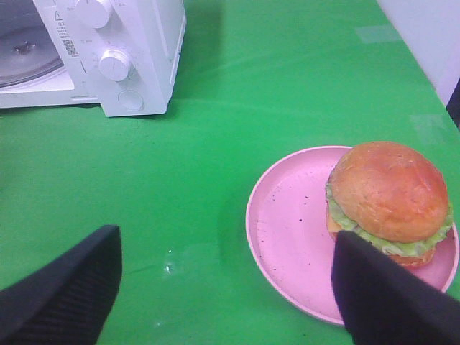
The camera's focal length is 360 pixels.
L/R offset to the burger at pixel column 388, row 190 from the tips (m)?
0.140 metres right, approximately.
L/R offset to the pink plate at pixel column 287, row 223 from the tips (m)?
0.070 metres right, approximately.
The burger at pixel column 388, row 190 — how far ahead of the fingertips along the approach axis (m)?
Close to 0.178 metres.
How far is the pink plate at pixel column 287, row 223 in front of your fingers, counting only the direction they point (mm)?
248 millimetres more.
